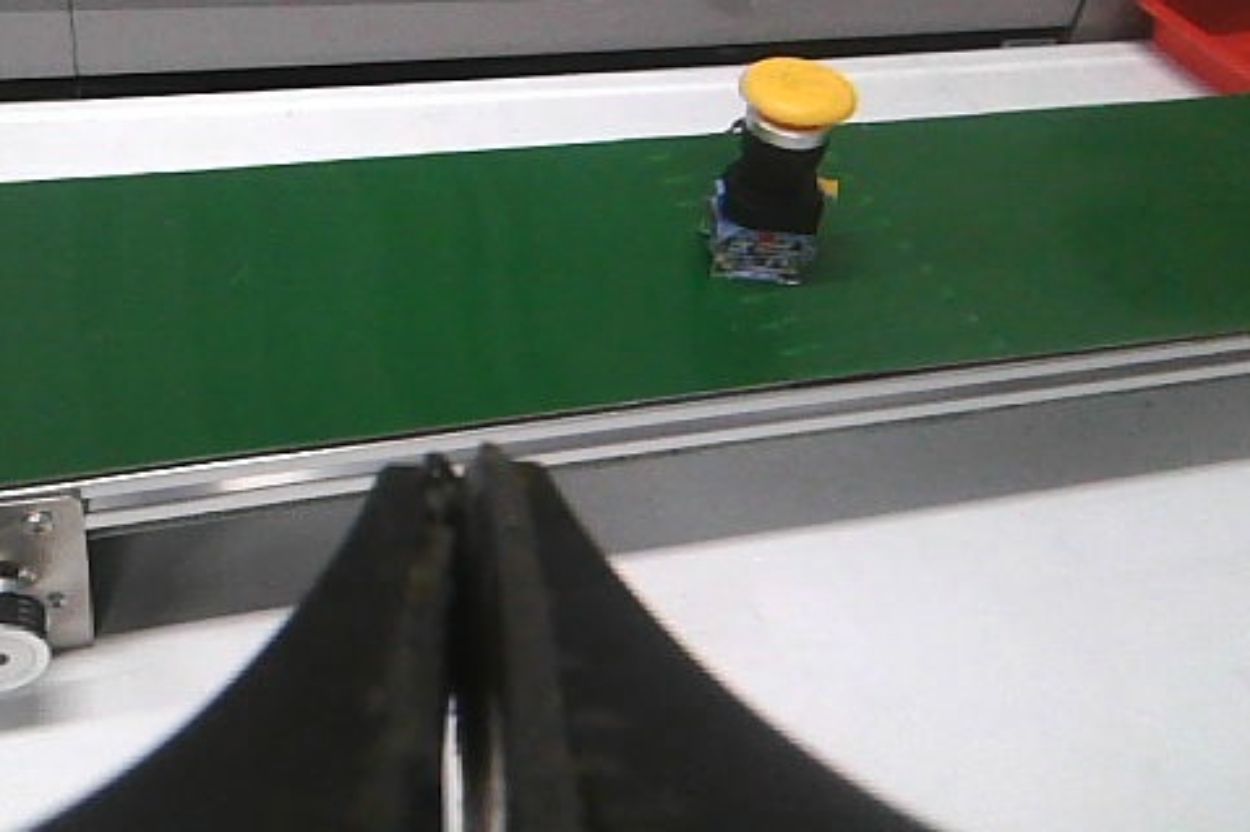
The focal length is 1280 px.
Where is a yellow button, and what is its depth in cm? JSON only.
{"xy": [789, 89], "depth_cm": 42.9}
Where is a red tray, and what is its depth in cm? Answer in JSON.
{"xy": [1225, 24], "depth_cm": 80.1}
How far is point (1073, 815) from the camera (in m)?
0.380
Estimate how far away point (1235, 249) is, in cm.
49.6
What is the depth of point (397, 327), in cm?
42.3
